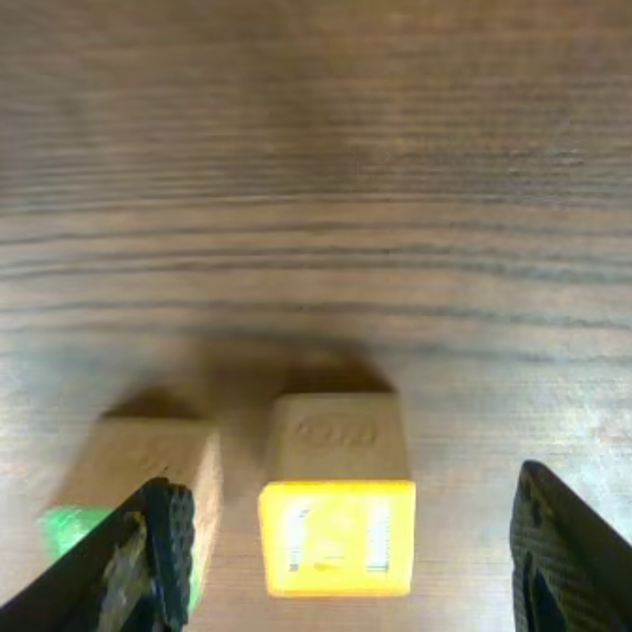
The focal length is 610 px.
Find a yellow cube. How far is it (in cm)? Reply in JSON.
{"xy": [339, 493], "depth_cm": 12.3}
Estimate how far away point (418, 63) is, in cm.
11.7
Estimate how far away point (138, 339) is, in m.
0.14
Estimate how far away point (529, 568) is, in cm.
8.6
